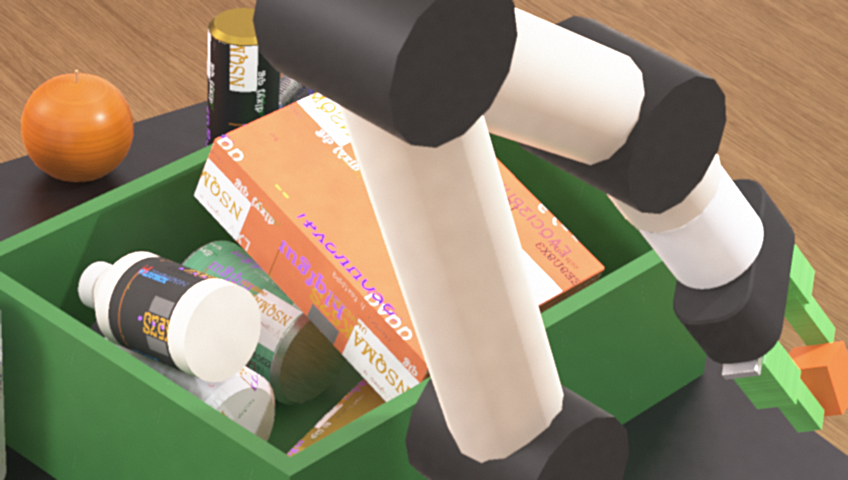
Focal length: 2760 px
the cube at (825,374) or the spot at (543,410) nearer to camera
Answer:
spot at (543,410)
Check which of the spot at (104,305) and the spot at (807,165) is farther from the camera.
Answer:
spot at (807,165)
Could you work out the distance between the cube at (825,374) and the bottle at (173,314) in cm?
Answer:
40
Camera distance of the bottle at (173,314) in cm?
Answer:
166
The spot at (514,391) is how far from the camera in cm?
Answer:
140
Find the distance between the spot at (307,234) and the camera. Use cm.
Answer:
174
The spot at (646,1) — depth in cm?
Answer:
389
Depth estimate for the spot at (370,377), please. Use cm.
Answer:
174
